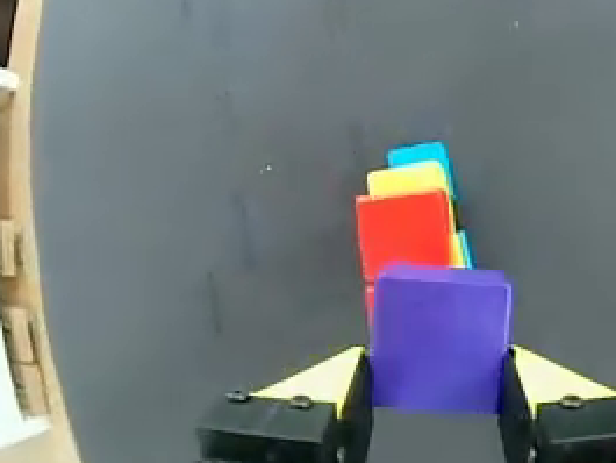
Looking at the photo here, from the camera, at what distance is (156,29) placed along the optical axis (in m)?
0.350

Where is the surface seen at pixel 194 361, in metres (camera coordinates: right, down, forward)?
(-0.084, 0.092, 0.334)

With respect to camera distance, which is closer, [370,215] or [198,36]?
[370,215]

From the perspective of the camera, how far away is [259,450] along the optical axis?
0.084 metres

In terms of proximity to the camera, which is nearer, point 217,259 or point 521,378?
point 521,378

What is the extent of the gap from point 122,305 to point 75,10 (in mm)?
263

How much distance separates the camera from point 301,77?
0.308 meters

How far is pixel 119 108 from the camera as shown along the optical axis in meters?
0.359

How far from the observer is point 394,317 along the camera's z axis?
11.0cm

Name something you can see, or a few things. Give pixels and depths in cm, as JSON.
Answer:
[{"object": "red cubes", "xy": [400, 233], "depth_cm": 16.7}, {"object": "purple cube", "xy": [440, 338], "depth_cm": 10.7}]

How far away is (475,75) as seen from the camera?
0.270m

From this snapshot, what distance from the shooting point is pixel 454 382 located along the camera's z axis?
0.354ft

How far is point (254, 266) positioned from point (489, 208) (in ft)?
0.497

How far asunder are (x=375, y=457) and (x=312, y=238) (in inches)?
5.75

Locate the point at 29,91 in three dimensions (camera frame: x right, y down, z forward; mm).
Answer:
(-996, -424, 1452)

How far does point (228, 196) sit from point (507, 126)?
0.183m

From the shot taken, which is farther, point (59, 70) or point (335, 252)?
point (59, 70)

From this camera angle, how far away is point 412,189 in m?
0.193
